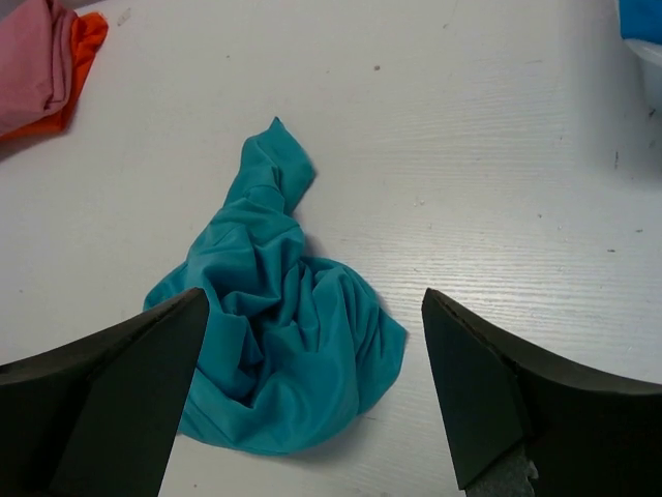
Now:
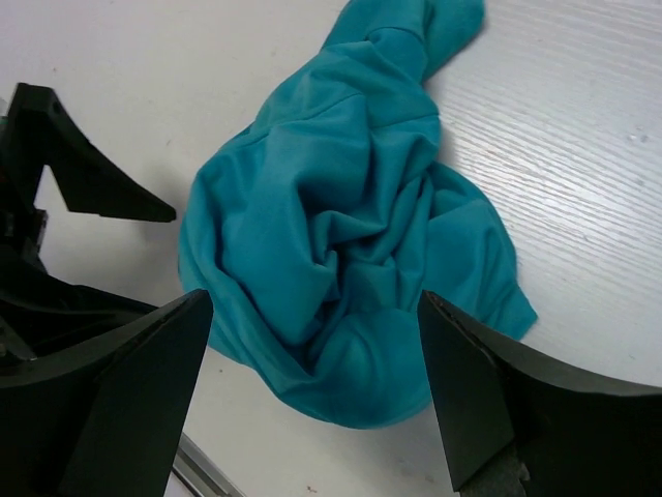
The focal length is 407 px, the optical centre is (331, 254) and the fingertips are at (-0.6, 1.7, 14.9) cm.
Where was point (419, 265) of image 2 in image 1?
[314, 321]
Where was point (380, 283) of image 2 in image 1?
[287, 336]
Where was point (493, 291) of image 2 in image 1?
[364, 318]
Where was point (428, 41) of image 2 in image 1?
[282, 190]
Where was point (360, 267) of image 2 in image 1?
[272, 331]
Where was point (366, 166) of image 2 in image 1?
[254, 262]
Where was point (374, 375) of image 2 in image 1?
[303, 405]
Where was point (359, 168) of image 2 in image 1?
[249, 263]
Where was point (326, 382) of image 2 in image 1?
[265, 414]
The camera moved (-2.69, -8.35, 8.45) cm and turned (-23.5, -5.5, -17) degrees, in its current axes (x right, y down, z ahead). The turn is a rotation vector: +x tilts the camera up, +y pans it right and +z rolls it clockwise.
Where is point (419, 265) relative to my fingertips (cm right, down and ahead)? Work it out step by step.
Same point in image 1: (314, 321)
Lens distortion: small
Without the rotation = (314, 321) rotated by (23.5, 5.5, 17) degrees = (359, 152)
Disparity in y = 152 - 265 = -113 px
Pixels from centre = 152 - 254 = -102 px
Depth = (focal length * move down - pixels from centre * move ahead) / disparity = (407 * (-8.35) - (-102) * 8.45) / (-113) = (-3398.45 - (-861.9)) / (-113) = -2536.55 / (-113) = 22.4 cm
Right of the camera = (x - centre x) * depth / focal length = (419 - 331) * 22.4 / 407 = 4.8 cm
Down from the camera = (y - centre y) * depth / focal length = (265 - 254) * 22.4 / 407 = 0.6 cm
Offset = (right, down, depth) - fingertips = (4.8, 0.6, 22.4) - (-0.6, 1.7, 14.9) = (5.4, -1.1, 7.5) cm
If I closed now, would that point be between the fingertips? no
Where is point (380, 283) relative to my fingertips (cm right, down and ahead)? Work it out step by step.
Same point in image 1: (287, 336)
Lens distortion: small
Without the rotation = (287, 336) rotated by (23.5, 5.5, 17) degrees = (329, 158)
Disparity in y = 158 - 283 = -125 px
Pixels from centre = 158 - 254 = -96 px
Depth = (focal length * move down - pixels from centre * move ahead) / disparity = (407 * (-8.35) - (-96) * 8.45) / (-125) = (-3398.45 - (-811.2)) / (-125) = -2587.25 / (-125) = 20.7 cm
Right of the camera = (x - centre x) * depth / focal length = (380 - 331) * 20.7 / 407 = 2.5 cm
Down from the camera = (y - centre y) * depth / focal length = (283 - 254) * 20.7 / 407 = 1.5 cm
Offset = (right, down, depth) - fingertips = (2.5, 1.5, 20.7) - (-0.6, 1.7, 14.9) = (3.1, -0.2, 5.8) cm
If I closed now, would that point be between the fingertips? no
